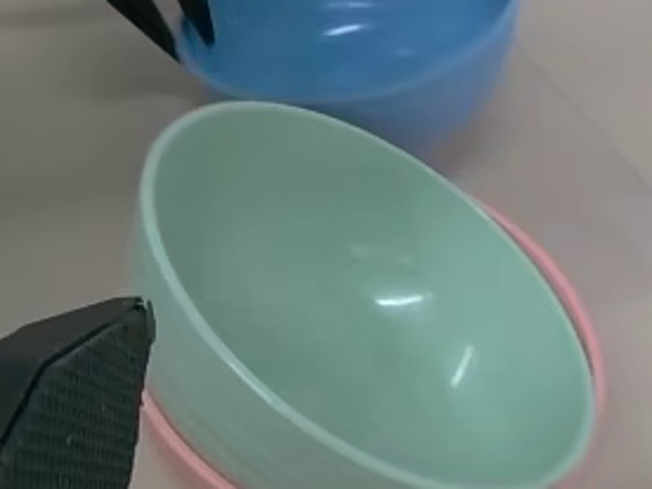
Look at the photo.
Depth to the spot at pixel (639, 178), please. Use centimetres. A rough figure will do.
Answer: 43 centimeters.
Is the spot at pixel (476, 72) further back in the scene than the spot at pixel (511, 390)? (Y/N)
Answer: Y.
So how far is the spot at pixel (331, 55) from the spot at pixel (639, 178)? Use centimetres. A rough figure will do.
Answer: 16 centimeters.
Find the real distance, not the image one, between the spot at pixel (558, 372) and the spot at pixel (253, 414). Use centimetres. A rough figure will do.
Answer: 11 centimeters.
Between the spot at pixel (253, 414) and the spot at pixel (629, 173), which is further from where the shot was taken?
Answer: The spot at pixel (629, 173).
